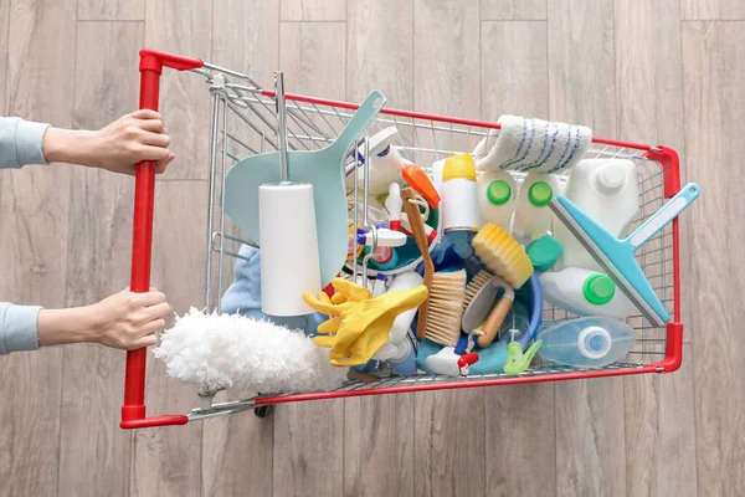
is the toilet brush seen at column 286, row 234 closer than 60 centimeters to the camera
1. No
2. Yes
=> 1
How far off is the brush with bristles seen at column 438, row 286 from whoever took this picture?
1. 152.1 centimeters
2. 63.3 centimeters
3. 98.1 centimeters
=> 1
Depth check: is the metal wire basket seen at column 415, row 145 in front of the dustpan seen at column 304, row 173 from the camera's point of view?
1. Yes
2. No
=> 2
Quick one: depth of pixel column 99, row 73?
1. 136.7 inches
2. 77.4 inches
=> 2
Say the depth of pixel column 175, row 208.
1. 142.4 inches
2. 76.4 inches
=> 2
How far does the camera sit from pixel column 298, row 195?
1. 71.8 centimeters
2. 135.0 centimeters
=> 2
